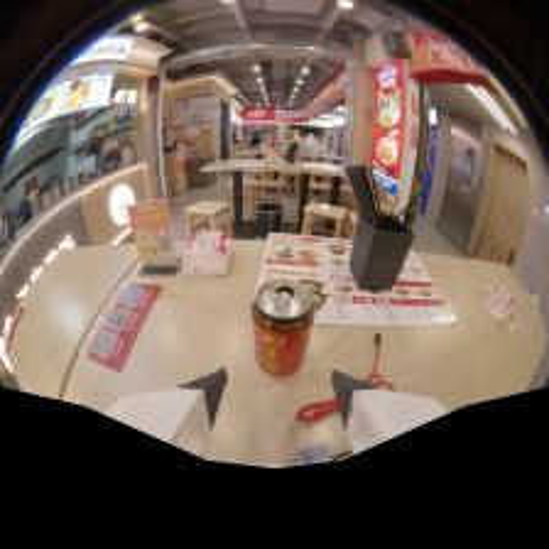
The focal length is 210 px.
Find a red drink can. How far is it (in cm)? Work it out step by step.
Location: (283, 310)
Opposite edges: (256, 328), (310, 328)
Size in the image = 310 − 256 = 54 px
Actual size ≈ 5.1 cm
Distance from the camera = focal length × actual size / size in the image = 210 × 5.1 / 54 = 19.8 cm
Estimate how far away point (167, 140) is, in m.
2.97
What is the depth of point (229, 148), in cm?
506.1
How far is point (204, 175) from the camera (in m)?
3.96
